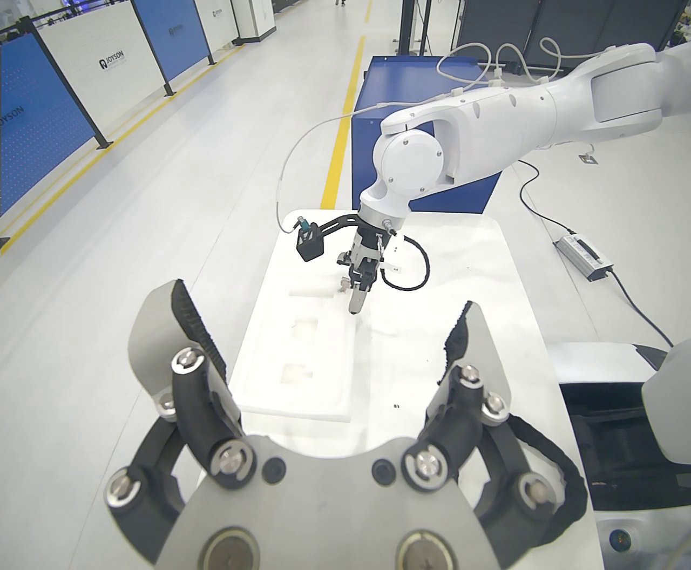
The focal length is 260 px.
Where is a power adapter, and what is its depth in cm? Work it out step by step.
Position in the image: (574, 246)
Endpoints: (565, 236), (605, 276)
Size in pixels = √((605 − 565)² + (276 − 236)²) = 57 px
Real size ≈ 28.3 cm
Distance = focal length × real size ÷ size in pixels = 260 × 28.3 ÷ 57 = 129.1 cm
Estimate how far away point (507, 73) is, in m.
3.102
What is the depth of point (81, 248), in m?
1.664
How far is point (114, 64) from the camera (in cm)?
256.0
